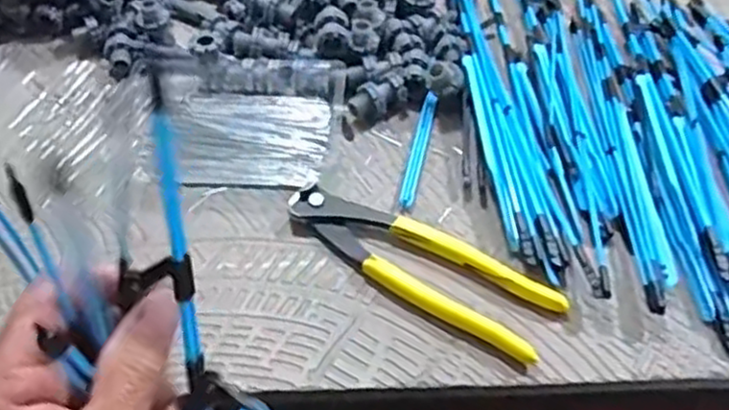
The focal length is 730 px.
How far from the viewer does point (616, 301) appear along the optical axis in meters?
0.407

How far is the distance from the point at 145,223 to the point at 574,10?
1.142ft

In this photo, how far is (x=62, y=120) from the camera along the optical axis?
50.1 cm

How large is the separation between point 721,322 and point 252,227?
266 millimetres

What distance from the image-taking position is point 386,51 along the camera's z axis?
511 millimetres

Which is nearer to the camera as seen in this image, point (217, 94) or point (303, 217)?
point (303, 217)

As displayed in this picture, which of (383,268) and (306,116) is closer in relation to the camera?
(383,268)

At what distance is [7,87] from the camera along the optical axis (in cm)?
52.2

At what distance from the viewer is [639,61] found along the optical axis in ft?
1.678

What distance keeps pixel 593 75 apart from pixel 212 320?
30.4 centimetres

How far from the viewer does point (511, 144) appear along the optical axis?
46.1 centimetres

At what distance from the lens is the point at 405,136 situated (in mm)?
489

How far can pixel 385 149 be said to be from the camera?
48.3cm

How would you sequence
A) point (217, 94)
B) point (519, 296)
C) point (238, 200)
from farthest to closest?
point (217, 94), point (238, 200), point (519, 296)

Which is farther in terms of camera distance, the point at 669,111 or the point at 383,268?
the point at 669,111

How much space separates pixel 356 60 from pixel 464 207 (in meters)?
0.132

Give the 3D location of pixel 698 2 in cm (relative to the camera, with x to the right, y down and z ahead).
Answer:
(25.3, -15.3, 56.5)

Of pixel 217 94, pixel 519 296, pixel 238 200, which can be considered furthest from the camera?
pixel 217 94

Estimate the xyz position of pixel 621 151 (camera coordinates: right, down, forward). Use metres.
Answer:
(0.159, -0.033, 0.460)

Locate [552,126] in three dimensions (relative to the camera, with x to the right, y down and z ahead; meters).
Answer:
(0.119, -0.050, 0.469)

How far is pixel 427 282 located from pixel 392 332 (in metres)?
0.037

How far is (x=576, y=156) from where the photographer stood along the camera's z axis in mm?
458

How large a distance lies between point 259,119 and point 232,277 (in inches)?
4.84
